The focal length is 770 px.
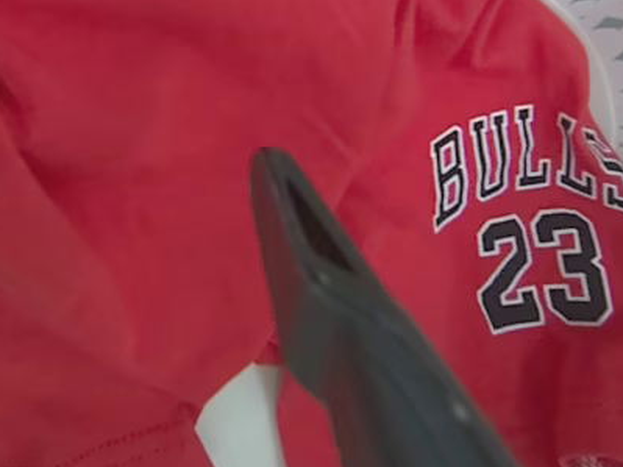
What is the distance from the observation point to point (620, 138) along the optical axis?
22.4 centimetres

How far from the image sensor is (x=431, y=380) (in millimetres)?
81

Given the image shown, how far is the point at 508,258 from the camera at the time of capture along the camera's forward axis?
0.23 m

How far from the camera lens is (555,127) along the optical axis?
227 mm

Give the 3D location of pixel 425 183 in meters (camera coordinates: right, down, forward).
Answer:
(0.030, -0.014, 0.225)

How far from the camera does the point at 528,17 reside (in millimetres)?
221

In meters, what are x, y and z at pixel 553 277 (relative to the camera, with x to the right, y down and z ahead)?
(0.060, 0.010, 0.221)

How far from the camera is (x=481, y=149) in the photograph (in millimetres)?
226

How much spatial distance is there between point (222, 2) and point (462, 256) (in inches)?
4.98

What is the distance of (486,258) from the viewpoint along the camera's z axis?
22.6cm

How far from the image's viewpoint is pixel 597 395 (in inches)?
8.18

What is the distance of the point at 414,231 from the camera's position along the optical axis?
0.734 ft

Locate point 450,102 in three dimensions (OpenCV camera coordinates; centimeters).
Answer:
(3.7, -3.7, 22.3)

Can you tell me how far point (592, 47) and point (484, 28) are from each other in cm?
3.1
